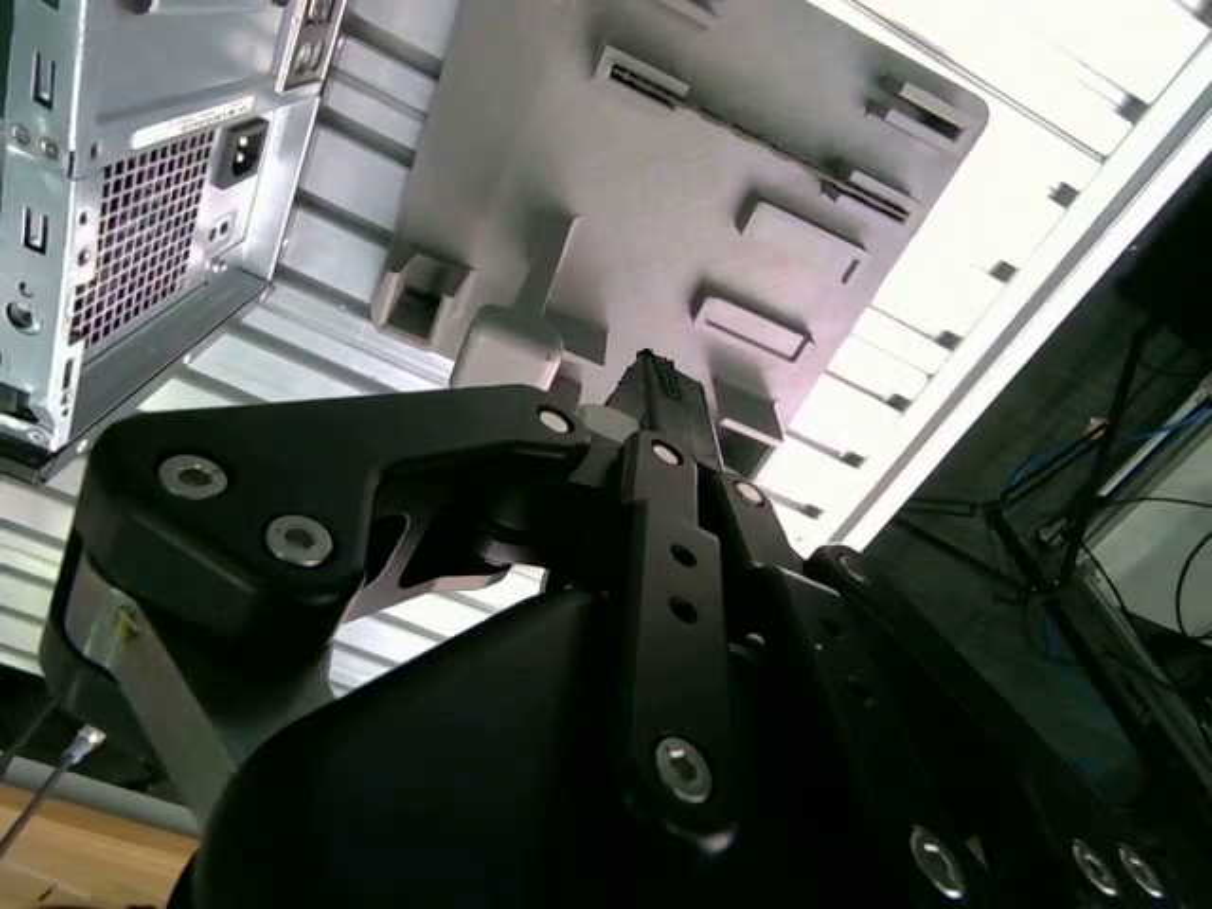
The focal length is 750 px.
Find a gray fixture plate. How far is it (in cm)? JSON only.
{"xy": [533, 137], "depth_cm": 32.4}
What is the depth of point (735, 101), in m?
0.312
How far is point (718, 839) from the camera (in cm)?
6.1
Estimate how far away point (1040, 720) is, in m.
1.715
